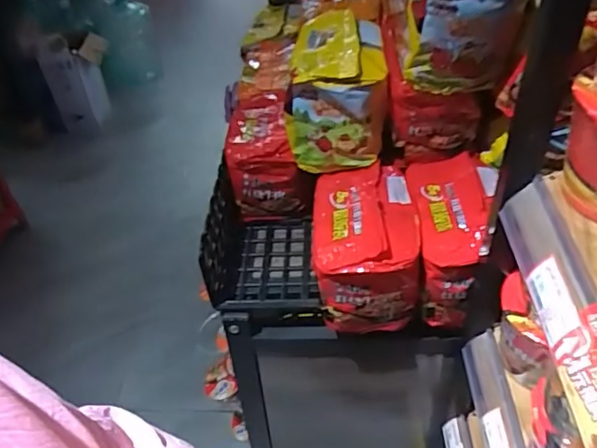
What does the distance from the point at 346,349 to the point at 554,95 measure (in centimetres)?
48.5

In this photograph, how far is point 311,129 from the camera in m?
0.760

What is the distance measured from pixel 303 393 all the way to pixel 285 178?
37.8cm

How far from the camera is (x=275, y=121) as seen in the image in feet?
2.942

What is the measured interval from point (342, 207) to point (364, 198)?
4.1cm

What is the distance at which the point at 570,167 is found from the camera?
487 mm

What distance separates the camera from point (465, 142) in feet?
2.546

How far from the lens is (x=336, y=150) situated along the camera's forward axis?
2.555 feet

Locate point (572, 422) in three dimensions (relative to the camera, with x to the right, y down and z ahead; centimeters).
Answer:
(22.8, 16.6, 45.5)

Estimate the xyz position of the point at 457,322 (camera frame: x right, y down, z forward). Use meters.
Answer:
(0.223, 0.138, 0.767)

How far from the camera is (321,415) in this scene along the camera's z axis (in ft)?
3.221

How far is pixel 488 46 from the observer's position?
0.635 meters

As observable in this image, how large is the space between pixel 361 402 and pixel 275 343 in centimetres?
23.4

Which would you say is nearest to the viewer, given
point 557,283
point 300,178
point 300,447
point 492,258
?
point 557,283

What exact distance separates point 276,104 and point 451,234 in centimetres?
40.7

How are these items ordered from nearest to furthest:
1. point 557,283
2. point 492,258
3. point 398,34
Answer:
point 557,283 → point 492,258 → point 398,34

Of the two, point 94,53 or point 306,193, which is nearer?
point 306,193

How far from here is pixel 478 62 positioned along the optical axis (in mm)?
656

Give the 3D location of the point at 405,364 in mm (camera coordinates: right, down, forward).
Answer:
(167, 218, 850)

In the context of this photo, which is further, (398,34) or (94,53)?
(94,53)

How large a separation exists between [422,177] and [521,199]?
0.780 ft

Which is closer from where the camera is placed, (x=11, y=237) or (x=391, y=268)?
(x=391, y=268)

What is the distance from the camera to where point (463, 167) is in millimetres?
760
